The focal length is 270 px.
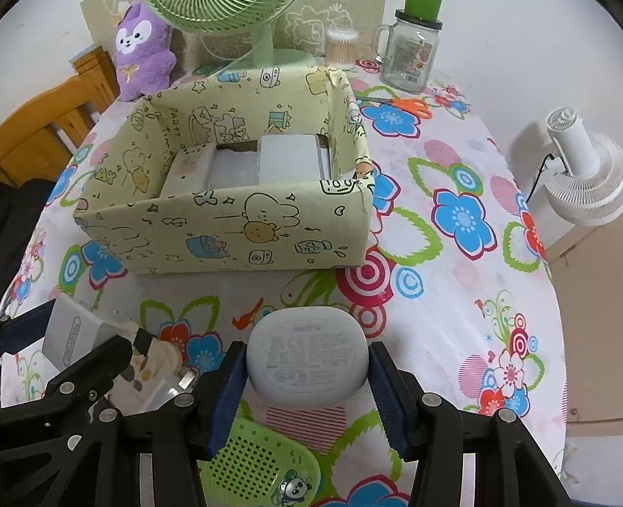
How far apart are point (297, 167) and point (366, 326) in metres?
0.140

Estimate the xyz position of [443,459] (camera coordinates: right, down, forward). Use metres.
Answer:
(0.033, 0.049, 0.045)

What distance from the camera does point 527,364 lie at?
0.175m

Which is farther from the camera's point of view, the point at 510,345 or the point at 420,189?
the point at 420,189

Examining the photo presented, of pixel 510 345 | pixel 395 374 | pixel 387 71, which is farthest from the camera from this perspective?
pixel 387 71

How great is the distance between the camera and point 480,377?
17.3 cm

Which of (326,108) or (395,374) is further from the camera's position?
(326,108)

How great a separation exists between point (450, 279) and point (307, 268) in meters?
0.127

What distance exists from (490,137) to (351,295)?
35.6cm

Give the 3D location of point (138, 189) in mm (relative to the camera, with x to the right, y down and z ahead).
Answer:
(-151, -60, 196)

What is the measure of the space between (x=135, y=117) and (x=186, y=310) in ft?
0.600

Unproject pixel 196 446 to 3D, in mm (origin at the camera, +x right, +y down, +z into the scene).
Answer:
(-32, 52, 55)

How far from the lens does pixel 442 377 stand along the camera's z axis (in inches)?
6.90

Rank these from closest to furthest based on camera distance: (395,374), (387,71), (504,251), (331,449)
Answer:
(395,374) → (331,449) → (504,251) → (387,71)

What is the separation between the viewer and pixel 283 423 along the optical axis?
16.1cm

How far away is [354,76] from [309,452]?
50.2 centimetres

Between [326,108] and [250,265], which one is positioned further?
[326,108]

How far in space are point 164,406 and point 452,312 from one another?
0.214 meters

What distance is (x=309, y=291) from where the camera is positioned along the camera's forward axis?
8.19 inches

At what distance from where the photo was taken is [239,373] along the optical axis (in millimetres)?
95

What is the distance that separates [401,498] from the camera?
13.0cm

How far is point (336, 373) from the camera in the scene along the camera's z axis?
99 millimetres

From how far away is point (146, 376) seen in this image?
16.4 centimetres
